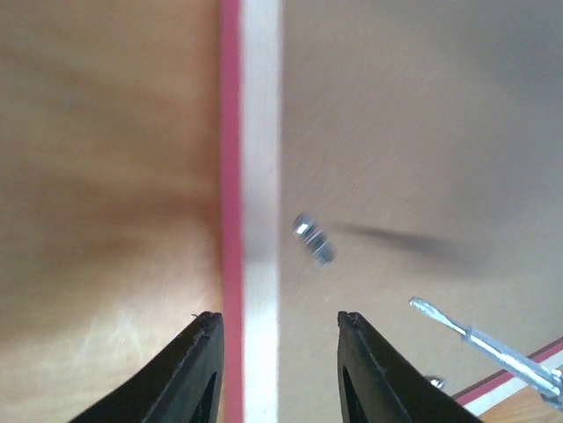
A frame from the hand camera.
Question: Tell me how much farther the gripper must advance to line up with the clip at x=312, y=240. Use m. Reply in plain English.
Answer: The fingertips would come level with the clip at x=312, y=240 after a forward move of 0.05 metres.

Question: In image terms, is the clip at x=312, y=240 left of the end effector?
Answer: No

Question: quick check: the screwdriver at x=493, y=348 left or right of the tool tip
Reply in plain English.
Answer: Compared with the jaws, the screwdriver at x=493, y=348 is off to the right.

